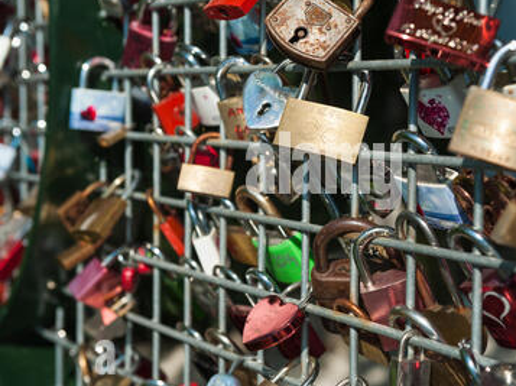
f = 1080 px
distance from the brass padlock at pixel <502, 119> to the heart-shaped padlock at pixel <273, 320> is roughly 201 mm
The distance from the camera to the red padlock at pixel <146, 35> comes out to 798 mm.
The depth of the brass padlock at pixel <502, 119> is 517 mm.
